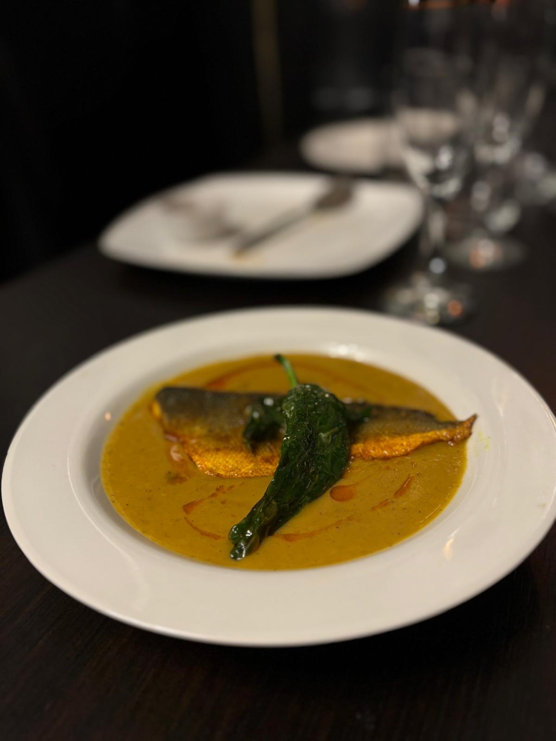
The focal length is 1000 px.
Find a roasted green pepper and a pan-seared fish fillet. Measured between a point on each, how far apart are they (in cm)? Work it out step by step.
Roasted green pepper: pixel (297, 460), depth: about 48.0 cm
Pan-seared fish fillet: pixel (230, 419), depth: about 52.8 cm
Difference across the image: about 3.9 cm
Depth difference = 52.8 - 48.0 = 4.8 cm
Distance = sqrt(difference across the image^2 + depth difference^2) = sqrt(3.9^2 + 4.8^2) = 6.2 cm
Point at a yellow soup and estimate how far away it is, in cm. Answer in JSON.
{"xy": [223, 503], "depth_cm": 47.3}
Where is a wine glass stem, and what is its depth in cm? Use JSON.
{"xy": [432, 238], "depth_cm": 70.0}
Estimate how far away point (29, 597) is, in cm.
45.9
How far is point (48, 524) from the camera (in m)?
0.450
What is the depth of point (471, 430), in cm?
50.3
